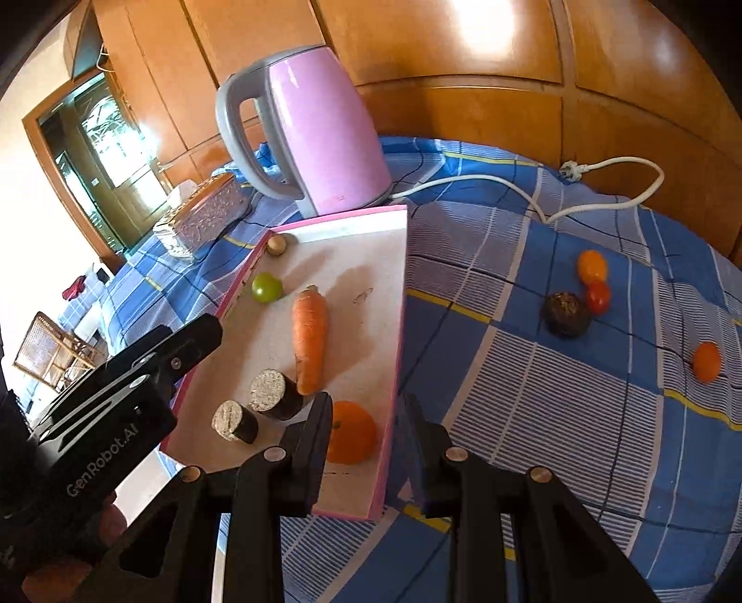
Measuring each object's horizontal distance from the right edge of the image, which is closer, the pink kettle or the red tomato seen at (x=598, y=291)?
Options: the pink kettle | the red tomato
the red tomato
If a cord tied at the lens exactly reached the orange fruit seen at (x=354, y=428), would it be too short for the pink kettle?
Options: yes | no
yes
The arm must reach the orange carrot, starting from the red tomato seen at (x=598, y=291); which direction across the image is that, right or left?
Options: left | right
left
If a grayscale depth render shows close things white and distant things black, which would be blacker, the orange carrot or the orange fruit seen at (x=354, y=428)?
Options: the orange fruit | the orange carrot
the orange carrot
